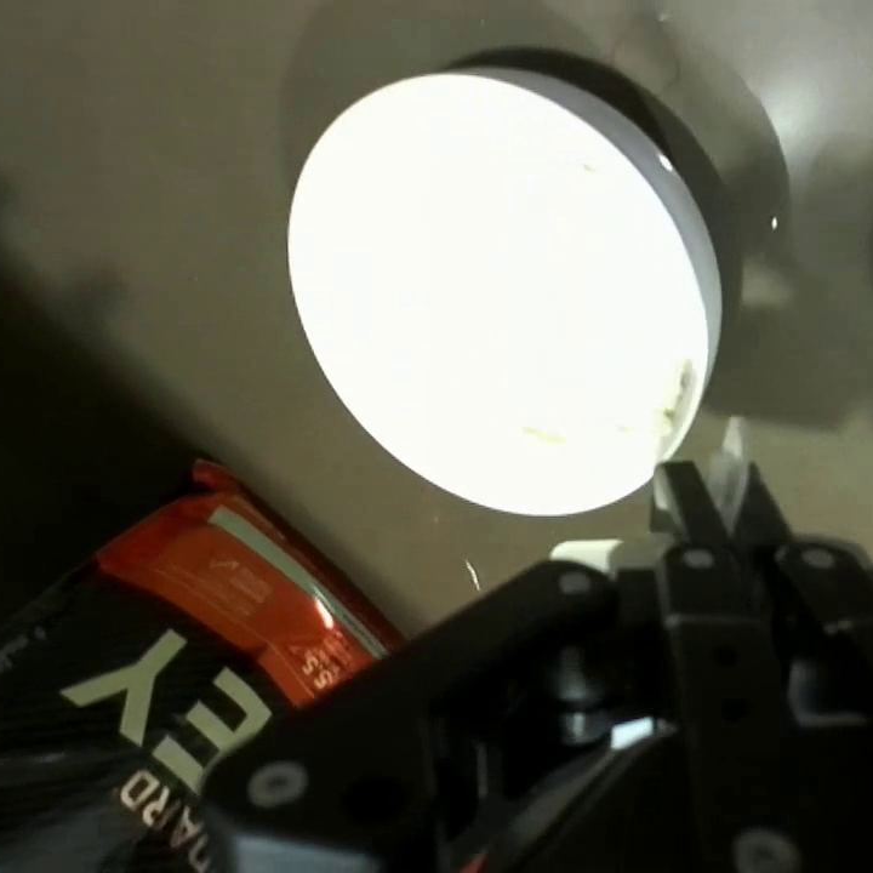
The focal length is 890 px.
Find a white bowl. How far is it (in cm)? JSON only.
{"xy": [506, 270], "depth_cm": 30.9}
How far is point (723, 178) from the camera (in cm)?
32.2
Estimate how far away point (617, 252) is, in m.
0.28
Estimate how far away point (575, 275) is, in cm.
29.9
